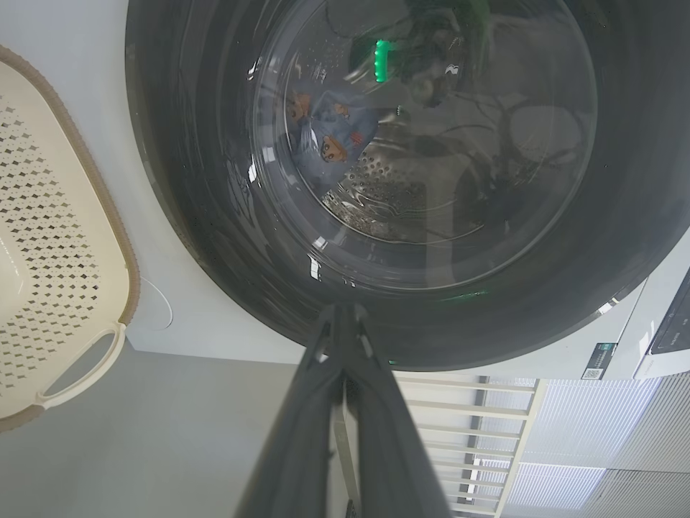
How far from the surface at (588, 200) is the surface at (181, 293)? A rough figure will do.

18 inches

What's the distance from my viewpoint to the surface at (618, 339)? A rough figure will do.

15 inches from the camera.

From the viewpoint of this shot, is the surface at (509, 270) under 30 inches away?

yes

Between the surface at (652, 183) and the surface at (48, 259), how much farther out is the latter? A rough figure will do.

That's about 6 inches.

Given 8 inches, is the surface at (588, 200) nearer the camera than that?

no

